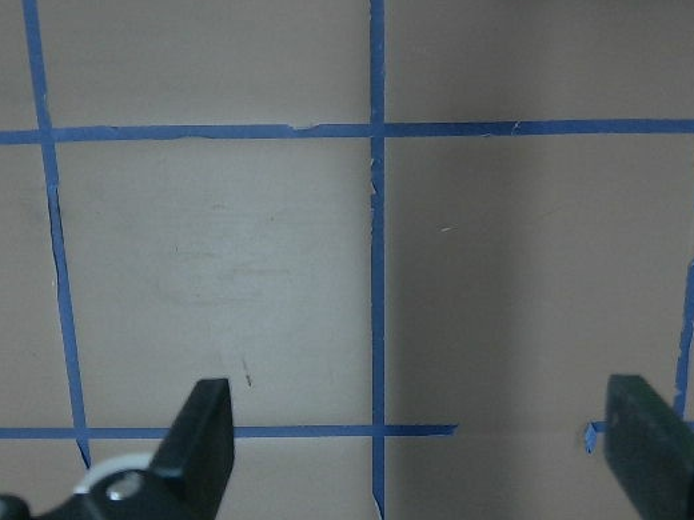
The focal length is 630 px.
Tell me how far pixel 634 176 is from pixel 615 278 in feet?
0.252

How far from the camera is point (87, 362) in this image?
1.622 ft

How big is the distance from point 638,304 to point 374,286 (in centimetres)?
20.1

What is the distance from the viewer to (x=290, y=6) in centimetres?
42.3

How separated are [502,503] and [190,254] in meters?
0.321

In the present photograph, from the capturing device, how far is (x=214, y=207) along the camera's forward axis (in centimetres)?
45.9

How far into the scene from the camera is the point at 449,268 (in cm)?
46.5

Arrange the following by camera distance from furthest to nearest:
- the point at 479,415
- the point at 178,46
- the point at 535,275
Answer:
the point at 479,415 → the point at 535,275 → the point at 178,46

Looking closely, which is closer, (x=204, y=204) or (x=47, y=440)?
(x=204, y=204)

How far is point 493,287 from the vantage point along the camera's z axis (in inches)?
18.41

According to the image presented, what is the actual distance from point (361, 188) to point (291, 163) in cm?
5.3

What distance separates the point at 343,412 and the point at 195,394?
14.67 inches

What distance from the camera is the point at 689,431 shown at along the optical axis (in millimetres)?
115

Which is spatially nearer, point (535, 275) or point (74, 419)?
point (535, 275)

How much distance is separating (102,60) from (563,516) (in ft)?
1.644

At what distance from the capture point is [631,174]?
0.442m

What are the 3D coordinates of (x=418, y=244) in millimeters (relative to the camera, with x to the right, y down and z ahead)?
(53, -11, 461)

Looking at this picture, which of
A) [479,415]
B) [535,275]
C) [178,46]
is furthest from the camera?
[479,415]

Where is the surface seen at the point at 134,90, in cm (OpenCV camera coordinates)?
(-14.9, -12.0, 44.2)

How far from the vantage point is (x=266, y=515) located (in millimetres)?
523

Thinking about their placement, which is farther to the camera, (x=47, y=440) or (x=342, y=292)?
(x=47, y=440)

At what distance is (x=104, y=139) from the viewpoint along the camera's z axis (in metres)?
0.451

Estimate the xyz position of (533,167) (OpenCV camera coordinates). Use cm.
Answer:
(13.4, -6.7, 44.4)
